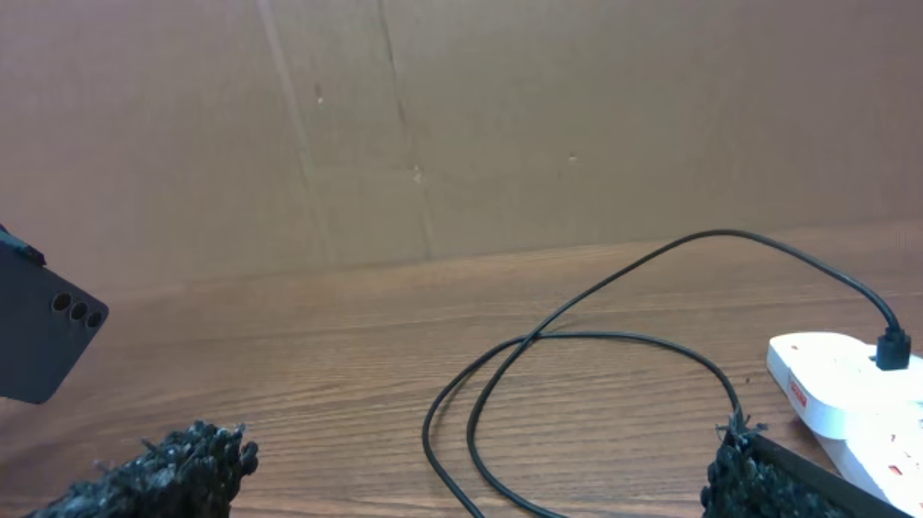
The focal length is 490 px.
Q1. left/right distance from the fingertips to the connector at (894, 347)
Tell me briefly.
A1. 0.224 m to the right, more or less.

